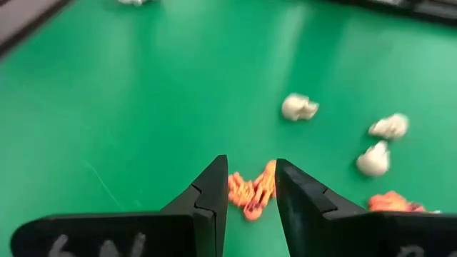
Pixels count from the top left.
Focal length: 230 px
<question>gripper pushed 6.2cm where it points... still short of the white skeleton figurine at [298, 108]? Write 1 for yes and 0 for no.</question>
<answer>1</answer>
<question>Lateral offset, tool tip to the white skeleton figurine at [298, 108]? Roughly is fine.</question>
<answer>Right: 2in</answer>
